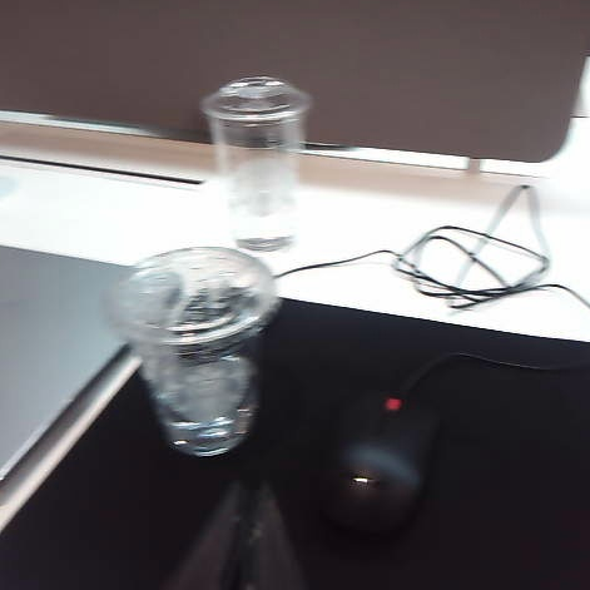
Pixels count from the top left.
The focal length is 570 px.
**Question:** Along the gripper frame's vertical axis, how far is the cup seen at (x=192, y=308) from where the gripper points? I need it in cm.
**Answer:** 8.7 centimeters down.

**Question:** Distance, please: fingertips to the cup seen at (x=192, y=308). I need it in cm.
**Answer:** 21.6 centimeters.

